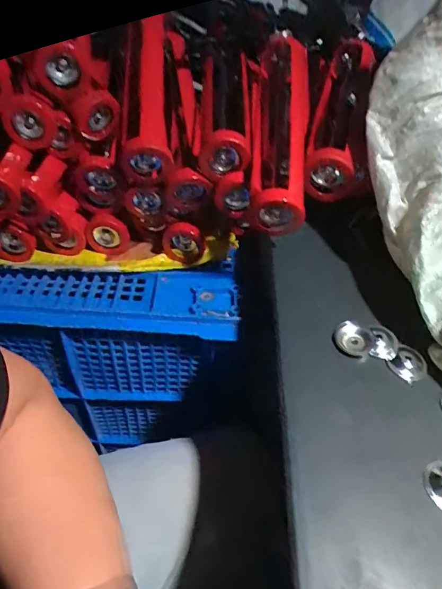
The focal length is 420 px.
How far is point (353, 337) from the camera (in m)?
0.366
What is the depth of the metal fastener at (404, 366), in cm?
35.9
